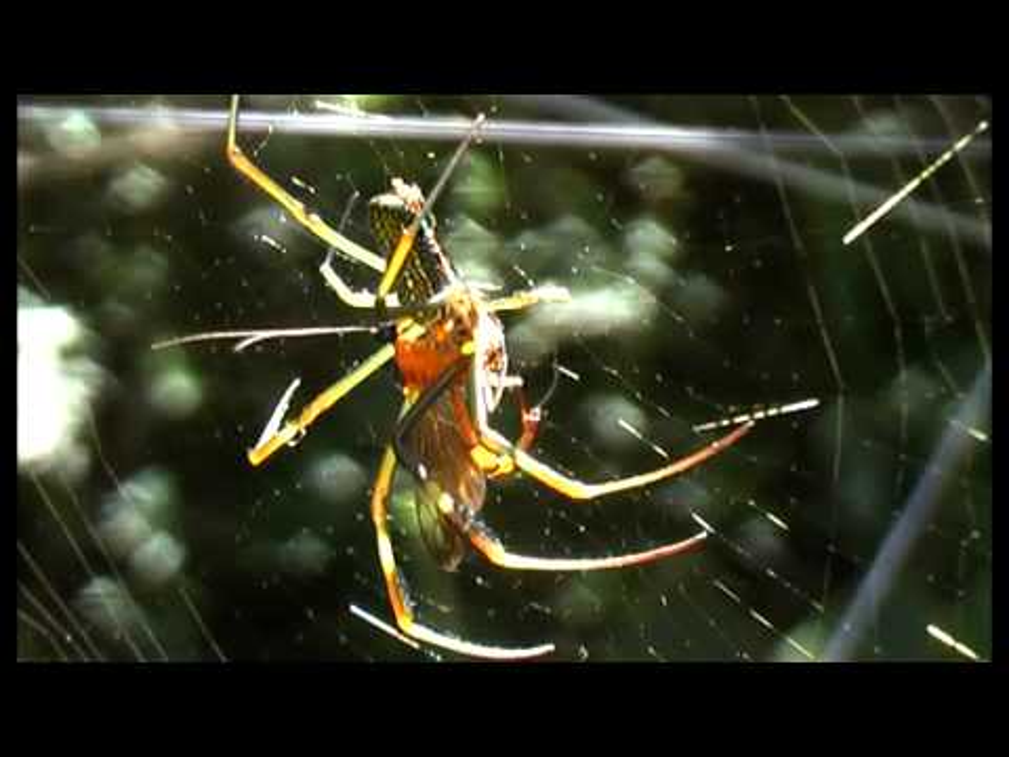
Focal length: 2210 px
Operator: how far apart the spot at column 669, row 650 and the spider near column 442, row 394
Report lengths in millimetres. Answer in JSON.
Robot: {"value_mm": 60}
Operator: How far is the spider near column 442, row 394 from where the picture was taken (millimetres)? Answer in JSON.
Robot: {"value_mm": 310}
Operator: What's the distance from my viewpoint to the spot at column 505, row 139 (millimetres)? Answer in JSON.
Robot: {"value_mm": 334}
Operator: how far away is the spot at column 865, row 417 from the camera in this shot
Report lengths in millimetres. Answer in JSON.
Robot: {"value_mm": 323}
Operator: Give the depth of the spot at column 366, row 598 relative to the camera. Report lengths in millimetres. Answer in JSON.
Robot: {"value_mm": 352}
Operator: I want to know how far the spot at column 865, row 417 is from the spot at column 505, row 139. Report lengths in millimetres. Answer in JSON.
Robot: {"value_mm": 68}
